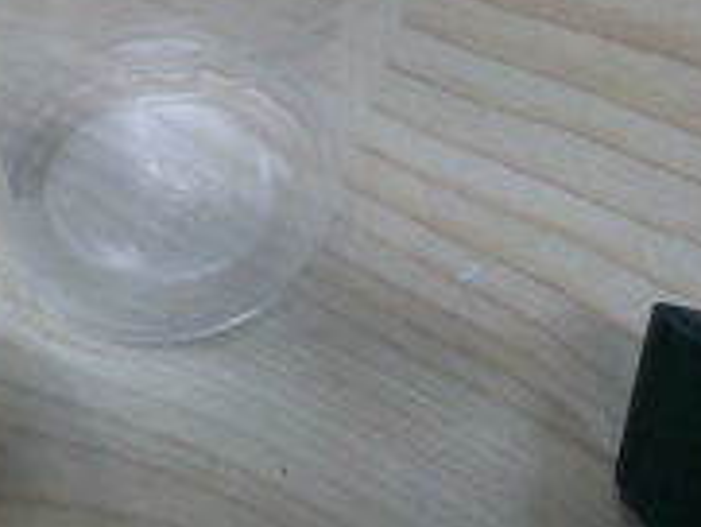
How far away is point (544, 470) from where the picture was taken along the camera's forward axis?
10.7 cm

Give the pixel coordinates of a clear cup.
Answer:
(164, 98)

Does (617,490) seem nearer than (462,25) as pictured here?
Yes

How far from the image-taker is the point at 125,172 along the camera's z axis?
118 mm

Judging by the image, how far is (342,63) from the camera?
137mm

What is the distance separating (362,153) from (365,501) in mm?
52

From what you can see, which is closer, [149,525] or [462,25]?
[149,525]

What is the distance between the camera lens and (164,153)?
0.121 m

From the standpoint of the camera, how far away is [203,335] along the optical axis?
109 millimetres

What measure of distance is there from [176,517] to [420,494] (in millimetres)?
30

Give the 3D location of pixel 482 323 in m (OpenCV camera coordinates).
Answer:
(0.017, 0.008, 0.116)

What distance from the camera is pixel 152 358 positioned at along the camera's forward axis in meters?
0.107

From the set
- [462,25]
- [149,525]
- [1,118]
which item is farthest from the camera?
[462,25]

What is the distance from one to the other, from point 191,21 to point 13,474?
0.256ft

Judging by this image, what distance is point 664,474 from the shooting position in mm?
89

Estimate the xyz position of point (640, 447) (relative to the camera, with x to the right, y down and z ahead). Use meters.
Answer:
(0.031, 0.020, 0.098)

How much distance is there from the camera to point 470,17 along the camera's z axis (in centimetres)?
14.5

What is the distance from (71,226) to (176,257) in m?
0.015
